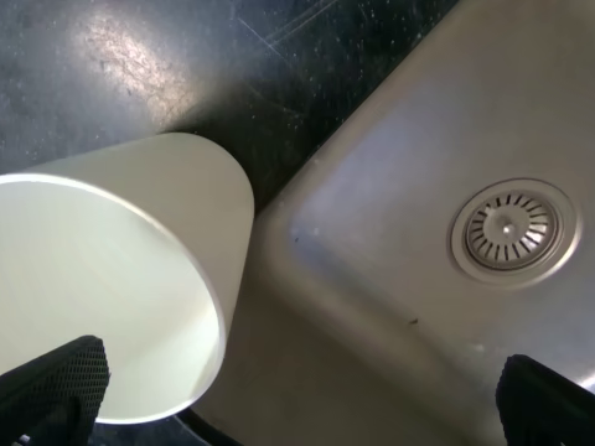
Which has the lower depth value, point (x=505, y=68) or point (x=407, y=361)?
Point (x=505, y=68).
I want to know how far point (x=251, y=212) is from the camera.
164 mm.
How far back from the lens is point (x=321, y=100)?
158 mm.
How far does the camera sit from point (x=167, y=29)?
151 mm.
